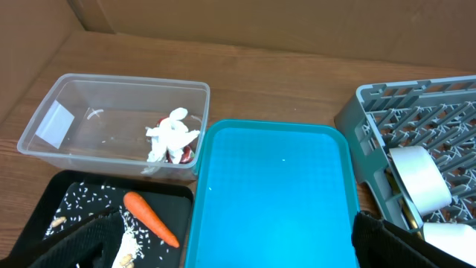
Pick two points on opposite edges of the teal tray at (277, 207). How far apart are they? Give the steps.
True span ≈ 30.3 cm
Edges: (196, 193), (357, 197)
Span in the image = √((357 − 196)² + (197 − 193)²) = 161 px
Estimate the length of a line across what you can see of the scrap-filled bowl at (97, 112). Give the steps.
True span ≈ 19.6 cm
Edges: (108, 172), (117, 76)
Span in the image = √((117 − 108)² + (172 − 76)²) = 96 px
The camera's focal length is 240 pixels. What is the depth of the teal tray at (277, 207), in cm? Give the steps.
Depth = focal length × true span / span in the image = 240 × 30.3 / 161 = 45.2 cm
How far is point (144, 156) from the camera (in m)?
0.506
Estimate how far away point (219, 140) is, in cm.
52.8
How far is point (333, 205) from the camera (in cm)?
45.6
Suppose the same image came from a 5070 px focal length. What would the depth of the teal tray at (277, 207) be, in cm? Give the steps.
Depth = focal length × true span / span in the image = 5070 × 30.3 / 161 = 954.2 cm
